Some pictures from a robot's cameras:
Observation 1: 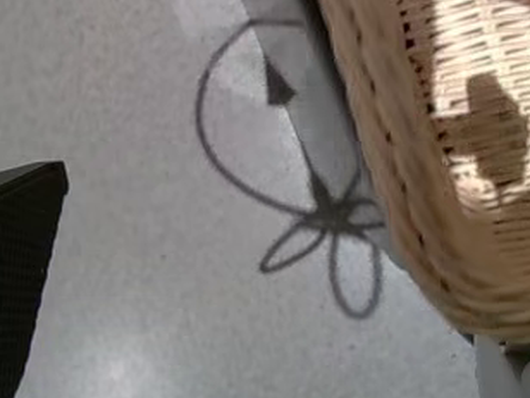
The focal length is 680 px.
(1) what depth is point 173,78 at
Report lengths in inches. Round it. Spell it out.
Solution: Twenty-four inches.
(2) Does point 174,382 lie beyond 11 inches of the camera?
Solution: Yep.
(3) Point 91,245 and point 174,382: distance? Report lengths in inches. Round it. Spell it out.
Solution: Six inches.
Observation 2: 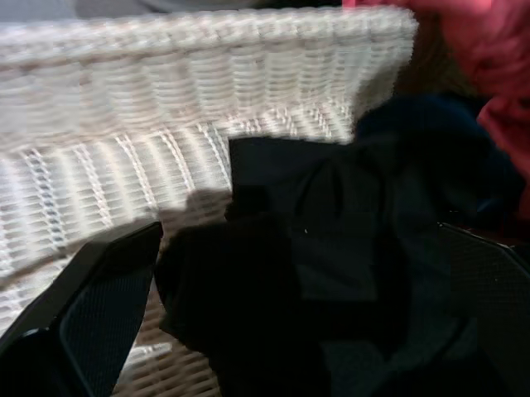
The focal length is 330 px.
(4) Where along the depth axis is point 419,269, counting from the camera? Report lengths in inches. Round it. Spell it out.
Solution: Six inches.
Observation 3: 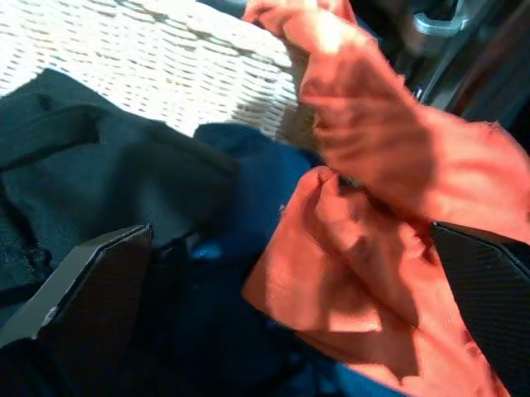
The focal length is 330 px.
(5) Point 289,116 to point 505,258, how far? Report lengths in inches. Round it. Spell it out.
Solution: Five inches.
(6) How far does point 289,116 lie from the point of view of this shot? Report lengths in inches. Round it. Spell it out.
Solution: Seven inches.
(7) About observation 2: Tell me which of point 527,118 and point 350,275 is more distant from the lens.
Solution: Point 527,118.
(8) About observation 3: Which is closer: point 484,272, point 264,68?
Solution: Point 484,272.
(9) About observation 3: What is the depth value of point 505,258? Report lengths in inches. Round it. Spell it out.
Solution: Three inches.
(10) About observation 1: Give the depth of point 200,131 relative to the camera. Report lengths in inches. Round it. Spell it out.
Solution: Twenty-four inches.
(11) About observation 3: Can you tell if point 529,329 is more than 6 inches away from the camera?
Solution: Nope.
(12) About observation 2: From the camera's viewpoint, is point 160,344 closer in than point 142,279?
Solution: Nope.
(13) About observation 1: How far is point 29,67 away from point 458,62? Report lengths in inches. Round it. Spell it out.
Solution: Nineteen inches.
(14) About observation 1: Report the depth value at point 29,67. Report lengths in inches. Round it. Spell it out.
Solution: Twenty-four inches.
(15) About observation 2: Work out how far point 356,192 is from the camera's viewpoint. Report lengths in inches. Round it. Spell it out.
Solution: Seven inches.
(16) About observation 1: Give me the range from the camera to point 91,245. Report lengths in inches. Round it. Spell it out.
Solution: Twenty-six inches.
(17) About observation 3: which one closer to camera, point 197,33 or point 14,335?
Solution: Point 14,335.
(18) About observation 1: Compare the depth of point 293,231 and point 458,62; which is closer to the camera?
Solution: Point 458,62.
